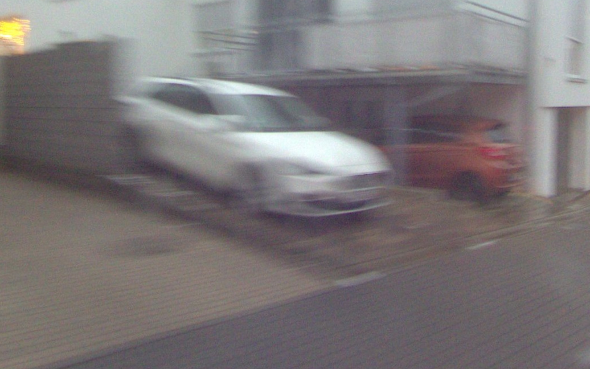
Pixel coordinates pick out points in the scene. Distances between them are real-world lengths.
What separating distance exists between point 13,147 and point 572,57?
1154 cm

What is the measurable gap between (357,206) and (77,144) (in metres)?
5.10

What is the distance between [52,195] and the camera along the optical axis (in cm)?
838

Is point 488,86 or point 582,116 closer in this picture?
point 488,86

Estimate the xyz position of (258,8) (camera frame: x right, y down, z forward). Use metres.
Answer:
(-0.74, -3.44, 11.21)

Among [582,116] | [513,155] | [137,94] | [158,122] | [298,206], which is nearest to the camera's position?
[298,206]

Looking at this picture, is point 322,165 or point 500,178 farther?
point 500,178

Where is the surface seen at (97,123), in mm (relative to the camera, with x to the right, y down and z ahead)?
(-3099, -916, 8725)

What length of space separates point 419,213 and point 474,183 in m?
2.01

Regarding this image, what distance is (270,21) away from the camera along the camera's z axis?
1073cm

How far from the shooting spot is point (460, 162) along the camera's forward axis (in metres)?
9.47

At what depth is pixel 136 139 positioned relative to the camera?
8.58 m

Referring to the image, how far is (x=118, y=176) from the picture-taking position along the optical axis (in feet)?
26.5

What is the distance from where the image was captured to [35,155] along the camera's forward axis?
34.2ft

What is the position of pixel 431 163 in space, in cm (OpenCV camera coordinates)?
(235, -35, 980)

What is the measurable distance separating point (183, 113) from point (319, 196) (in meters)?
2.55

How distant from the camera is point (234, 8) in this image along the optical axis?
15.5m

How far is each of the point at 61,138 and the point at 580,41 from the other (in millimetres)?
11490

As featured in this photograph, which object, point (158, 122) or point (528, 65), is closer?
point (158, 122)

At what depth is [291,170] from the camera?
641 centimetres

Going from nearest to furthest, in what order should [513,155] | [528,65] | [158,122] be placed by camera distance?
1. [158,122]
2. [513,155]
3. [528,65]

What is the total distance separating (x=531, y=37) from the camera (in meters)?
10.6

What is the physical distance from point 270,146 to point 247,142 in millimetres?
379
